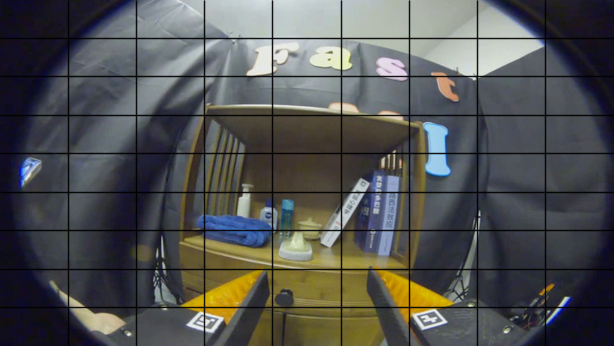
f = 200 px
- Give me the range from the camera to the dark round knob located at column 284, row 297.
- Approximately 309 millimeters.
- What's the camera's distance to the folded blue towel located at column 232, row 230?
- It's roughly 438 millimeters from the lens.
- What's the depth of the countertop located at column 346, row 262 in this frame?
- Roughly 400 millimeters.
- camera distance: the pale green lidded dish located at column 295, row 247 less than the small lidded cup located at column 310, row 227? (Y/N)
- Y
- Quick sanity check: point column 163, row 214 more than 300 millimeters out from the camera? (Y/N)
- Y
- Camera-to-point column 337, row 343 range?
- It's 294 millimeters away.
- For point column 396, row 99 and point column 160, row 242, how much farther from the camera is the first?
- 188 millimeters more distance.
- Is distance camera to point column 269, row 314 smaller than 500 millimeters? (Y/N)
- Y
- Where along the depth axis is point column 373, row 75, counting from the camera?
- Somewhere near 948 millimeters.
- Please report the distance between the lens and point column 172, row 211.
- The camera is 729 millimeters from point column 172, row 211.
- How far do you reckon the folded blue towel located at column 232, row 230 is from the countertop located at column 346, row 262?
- The distance is about 281 millimeters.
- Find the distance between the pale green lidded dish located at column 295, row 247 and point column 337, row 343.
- Roughly 305 millimeters.
